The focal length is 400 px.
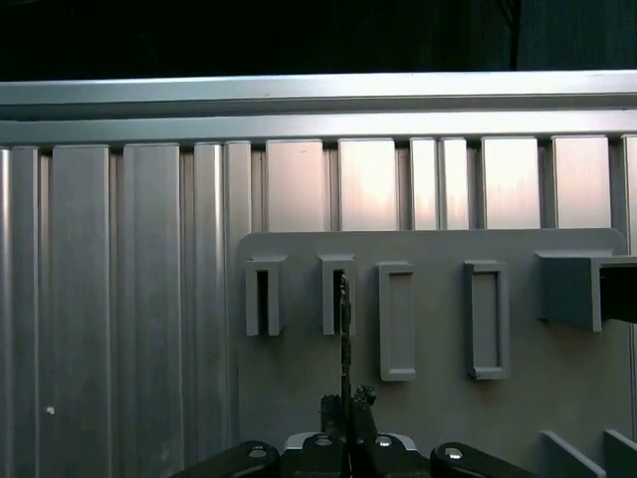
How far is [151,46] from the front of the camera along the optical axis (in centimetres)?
104.7

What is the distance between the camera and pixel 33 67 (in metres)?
1.05

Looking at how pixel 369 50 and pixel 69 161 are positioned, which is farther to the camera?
pixel 369 50

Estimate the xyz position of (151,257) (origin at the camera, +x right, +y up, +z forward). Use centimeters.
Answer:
(-9.0, -0.7, 21.4)

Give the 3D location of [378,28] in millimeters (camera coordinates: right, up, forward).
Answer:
(166, 581, 1053)

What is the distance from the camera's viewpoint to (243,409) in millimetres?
208

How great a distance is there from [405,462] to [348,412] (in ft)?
0.16

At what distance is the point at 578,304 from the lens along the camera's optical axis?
18.0 cm

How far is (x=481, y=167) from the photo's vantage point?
0.716 feet

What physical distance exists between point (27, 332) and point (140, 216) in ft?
0.29

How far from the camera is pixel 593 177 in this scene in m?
0.22

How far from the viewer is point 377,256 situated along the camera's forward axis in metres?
0.21

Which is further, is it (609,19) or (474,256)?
(609,19)

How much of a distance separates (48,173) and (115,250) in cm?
5.9

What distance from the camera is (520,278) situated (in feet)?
0.69

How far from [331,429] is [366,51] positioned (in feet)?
3.59

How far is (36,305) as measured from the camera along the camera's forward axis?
0.698 feet

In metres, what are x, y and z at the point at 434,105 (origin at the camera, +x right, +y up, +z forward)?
(0.066, 0.078, 0.220)

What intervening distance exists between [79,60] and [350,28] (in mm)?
734

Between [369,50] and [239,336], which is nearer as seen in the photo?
[239,336]
